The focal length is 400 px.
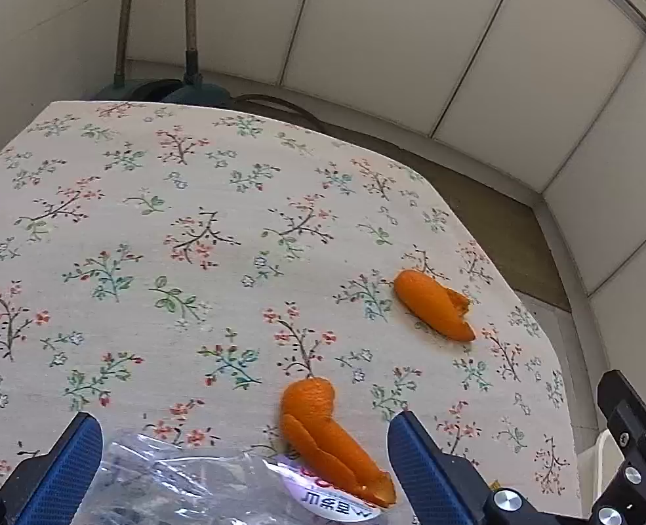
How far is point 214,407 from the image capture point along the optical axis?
227mm

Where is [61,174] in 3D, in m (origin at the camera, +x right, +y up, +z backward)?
(-0.227, 0.087, -0.302)

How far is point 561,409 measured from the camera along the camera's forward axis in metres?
0.333

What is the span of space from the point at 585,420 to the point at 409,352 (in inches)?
28.12

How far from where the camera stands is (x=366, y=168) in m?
0.431

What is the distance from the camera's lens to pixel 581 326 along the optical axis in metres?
0.869

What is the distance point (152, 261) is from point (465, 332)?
0.258 meters

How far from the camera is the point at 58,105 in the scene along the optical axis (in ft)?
1.210

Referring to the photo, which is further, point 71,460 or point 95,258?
point 95,258

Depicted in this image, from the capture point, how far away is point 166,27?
30.95 inches

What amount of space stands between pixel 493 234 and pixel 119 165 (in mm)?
901

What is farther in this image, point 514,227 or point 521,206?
point 521,206

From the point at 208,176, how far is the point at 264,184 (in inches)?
1.99

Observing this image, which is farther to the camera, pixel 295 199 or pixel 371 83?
pixel 371 83

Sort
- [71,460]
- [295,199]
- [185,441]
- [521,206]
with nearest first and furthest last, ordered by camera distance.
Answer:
[71,460] < [185,441] < [295,199] < [521,206]

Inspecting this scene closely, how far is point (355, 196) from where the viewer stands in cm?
39.5

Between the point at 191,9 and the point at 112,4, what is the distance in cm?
22.8

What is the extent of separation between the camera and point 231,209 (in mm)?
325

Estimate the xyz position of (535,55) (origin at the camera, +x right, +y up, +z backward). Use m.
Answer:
(0.538, 0.509, -0.795)

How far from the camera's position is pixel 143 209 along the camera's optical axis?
11.74 inches

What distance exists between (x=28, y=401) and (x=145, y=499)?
9.5cm

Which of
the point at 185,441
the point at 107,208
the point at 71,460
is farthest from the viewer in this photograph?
the point at 107,208

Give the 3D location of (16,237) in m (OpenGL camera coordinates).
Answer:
(-0.230, 0.027, -0.244)
